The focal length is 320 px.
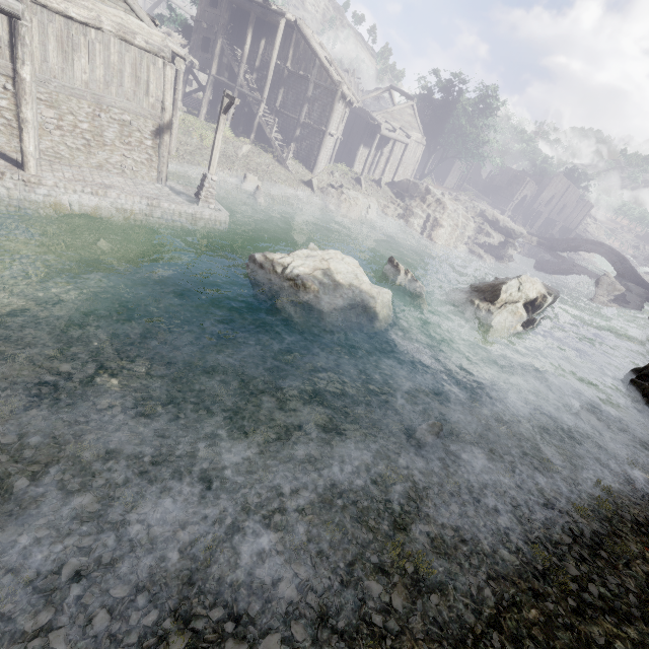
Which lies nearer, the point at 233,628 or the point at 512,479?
the point at 233,628

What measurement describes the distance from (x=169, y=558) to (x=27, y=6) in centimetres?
1729

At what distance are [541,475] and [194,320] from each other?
35.9 ft

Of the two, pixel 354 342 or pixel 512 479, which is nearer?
pixel 512 479

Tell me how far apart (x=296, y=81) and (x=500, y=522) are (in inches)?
1237

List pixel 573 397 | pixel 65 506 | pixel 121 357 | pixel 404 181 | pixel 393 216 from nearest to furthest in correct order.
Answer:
pixel 65 506, pixel 121 357, pixel 573 397, pixel 393 216, pixel 404 181

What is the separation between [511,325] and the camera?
18562 mm

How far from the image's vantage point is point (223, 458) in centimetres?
662

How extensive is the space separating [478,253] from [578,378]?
24.2m

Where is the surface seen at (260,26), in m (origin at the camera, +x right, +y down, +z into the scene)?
(-5.07, -23.43, 25.55)

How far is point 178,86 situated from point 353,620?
24.5m

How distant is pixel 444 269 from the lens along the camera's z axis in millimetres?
26328

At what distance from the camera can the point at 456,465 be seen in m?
8.24

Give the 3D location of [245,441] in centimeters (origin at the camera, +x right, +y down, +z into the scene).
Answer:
(-174, 259, 716)

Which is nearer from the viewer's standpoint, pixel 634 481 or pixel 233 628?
pixel 233 628

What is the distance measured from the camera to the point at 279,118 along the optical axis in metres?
27.6

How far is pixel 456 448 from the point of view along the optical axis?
8.88 m

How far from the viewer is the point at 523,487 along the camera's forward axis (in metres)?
8.14

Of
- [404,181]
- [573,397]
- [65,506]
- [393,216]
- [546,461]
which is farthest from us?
[404,181]

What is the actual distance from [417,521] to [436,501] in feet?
2.65

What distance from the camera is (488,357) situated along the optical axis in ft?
52.9

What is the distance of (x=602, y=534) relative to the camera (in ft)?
24.0

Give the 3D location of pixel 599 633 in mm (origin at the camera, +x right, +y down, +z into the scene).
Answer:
(4507, 5055, 5312)
